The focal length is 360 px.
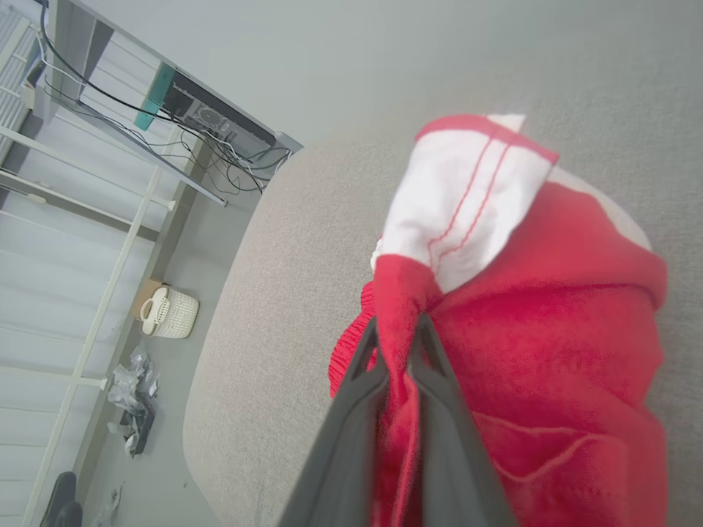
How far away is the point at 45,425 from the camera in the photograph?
185.7cm

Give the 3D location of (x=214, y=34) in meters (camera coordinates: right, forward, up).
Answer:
(-0.268, 0.779, 0.454)

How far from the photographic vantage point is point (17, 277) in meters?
1.837

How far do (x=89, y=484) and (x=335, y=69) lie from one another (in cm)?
234.3

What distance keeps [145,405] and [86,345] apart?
0.626 meters

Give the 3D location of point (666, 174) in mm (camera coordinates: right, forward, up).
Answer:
(144, 149, 42)

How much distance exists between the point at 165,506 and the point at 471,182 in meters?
1.567

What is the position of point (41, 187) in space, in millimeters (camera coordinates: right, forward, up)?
(-1446, 1853, 354)

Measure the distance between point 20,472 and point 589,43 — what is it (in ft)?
8.637

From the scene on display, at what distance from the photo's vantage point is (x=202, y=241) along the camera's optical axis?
1.871 m

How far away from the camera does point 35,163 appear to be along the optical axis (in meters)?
1.876

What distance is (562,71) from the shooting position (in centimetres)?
23.6

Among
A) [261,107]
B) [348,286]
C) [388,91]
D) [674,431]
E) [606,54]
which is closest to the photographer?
[674,431]

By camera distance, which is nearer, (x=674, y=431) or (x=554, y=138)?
(x=674, y=431)

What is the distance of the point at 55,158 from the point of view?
191.1cm

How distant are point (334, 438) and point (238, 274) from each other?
46.9 cm

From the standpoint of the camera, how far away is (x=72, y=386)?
191.7 centimetres

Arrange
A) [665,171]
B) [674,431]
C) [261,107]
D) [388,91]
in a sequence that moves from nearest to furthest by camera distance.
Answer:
[674,431], [665,171], [388,91], [261,107]

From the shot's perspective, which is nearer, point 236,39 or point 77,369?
point 236,39

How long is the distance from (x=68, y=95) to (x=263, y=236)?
1157 mm

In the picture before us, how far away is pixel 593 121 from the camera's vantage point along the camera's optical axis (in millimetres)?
194

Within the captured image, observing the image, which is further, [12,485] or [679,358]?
[12,485]

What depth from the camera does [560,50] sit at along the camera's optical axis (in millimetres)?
248
